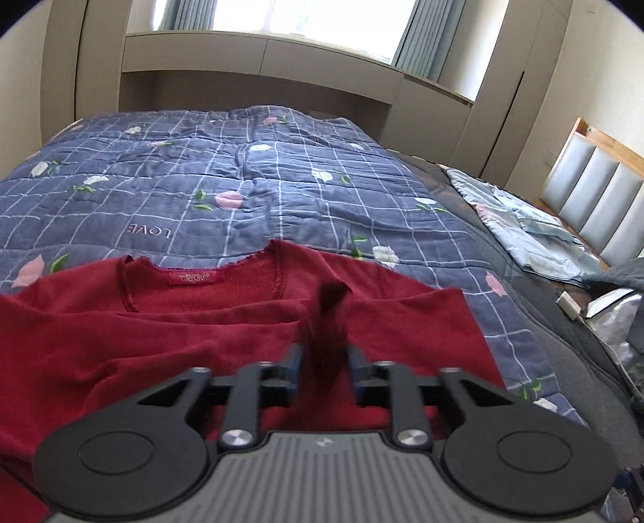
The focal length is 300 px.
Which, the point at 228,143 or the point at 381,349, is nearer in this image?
the point at 381,349

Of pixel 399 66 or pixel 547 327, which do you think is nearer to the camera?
pixel 547 327

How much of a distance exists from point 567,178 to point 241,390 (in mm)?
1638

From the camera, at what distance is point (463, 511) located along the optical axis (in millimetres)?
36

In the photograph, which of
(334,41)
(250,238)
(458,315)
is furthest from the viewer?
(334,41)

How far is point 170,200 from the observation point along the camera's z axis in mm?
382

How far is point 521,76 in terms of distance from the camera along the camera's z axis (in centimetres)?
120.0

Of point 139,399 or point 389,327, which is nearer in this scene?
point 139,399

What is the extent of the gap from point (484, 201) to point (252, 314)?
82.3 centimetres

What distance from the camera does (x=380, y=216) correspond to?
1.529ft

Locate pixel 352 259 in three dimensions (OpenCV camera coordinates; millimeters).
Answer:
(30, -22, 334)

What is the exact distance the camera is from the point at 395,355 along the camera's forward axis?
0.810ft

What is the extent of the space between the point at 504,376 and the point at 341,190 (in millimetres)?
384

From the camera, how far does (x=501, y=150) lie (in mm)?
1564

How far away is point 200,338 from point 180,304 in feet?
0.205

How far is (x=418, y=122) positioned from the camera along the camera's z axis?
1.403 metres

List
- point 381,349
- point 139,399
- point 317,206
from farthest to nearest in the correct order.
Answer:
1. point 317,206
2. point 381,349
3. point 139,399

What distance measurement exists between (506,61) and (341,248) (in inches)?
70.28

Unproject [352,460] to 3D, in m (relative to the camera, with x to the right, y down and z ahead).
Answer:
(0.006, 0.037, 0.053)

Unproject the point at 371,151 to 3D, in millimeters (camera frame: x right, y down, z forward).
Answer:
(123, -344, 746)

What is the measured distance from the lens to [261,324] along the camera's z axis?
0.238 meters

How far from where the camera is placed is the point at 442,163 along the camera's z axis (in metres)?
1.585

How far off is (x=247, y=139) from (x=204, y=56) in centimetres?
83.1
